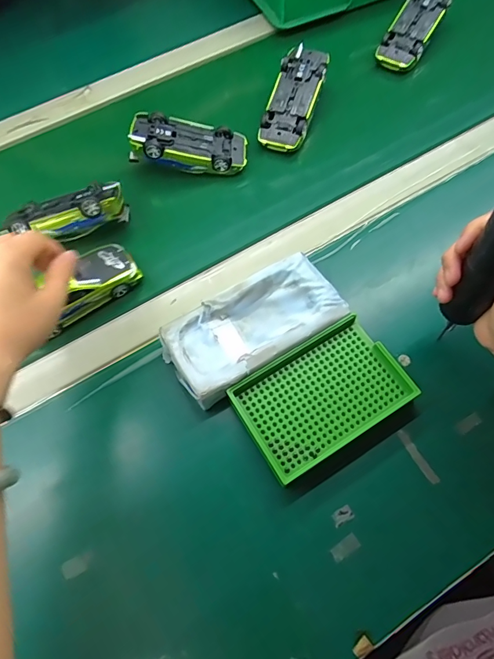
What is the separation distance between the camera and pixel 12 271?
28.7 centimetres

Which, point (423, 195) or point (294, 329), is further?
point (423, 195)

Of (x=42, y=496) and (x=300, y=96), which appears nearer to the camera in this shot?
(x=42, y=496)

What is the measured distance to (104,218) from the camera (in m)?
0.44

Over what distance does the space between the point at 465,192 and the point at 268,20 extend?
0.40 metres

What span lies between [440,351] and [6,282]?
1.201ft

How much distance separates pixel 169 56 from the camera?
598mm

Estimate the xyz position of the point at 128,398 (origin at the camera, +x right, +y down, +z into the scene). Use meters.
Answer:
(-0.125, 0.073, 0.443)

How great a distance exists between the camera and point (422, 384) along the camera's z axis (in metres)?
0.38

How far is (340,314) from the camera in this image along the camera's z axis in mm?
381

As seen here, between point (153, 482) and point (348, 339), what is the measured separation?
0.800 feet

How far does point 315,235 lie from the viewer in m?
0.45

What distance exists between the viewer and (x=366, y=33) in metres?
0.65

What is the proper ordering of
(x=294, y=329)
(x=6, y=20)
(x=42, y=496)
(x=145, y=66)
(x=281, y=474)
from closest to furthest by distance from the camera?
(x=281, y=474), (x=294, y=329), (x=42, y=496), (x=145, y=66), (x=6, y=20)

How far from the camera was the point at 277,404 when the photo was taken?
36.5 centimetres

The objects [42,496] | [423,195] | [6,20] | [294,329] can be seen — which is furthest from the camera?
[6,20]

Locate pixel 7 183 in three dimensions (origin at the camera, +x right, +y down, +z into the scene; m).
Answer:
(-0.528, -0.321, 0.929)

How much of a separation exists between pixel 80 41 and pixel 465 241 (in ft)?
2.72

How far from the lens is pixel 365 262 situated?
0.43 m

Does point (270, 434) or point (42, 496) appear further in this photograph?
point (42, 496)

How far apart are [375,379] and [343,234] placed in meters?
0.17

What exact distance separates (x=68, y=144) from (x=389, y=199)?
756 mm

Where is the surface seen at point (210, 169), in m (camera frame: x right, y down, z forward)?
(-0.042, -0.185, 0.487)
